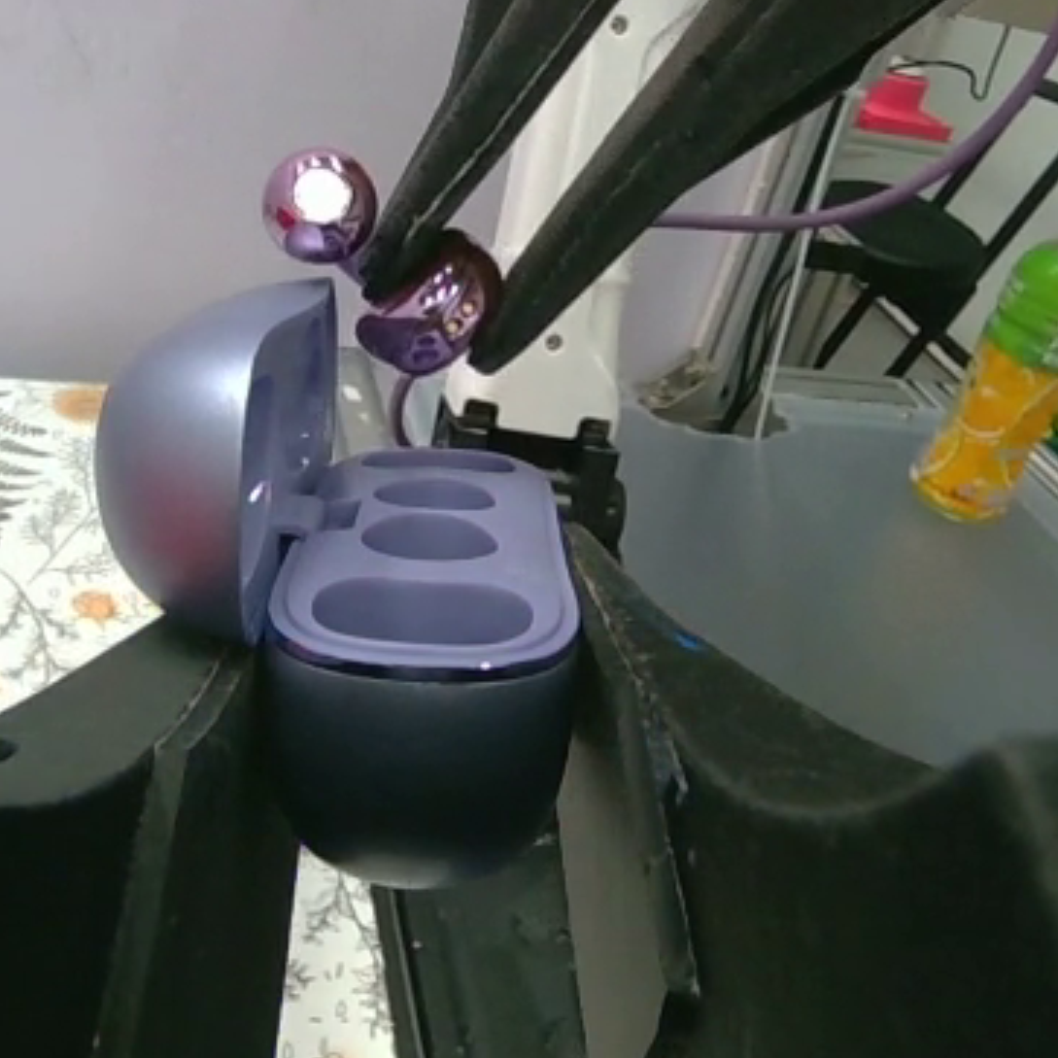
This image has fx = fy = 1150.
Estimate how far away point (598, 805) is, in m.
0.093
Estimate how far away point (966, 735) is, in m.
0.581
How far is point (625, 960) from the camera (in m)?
0.081
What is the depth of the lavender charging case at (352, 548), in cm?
9.8
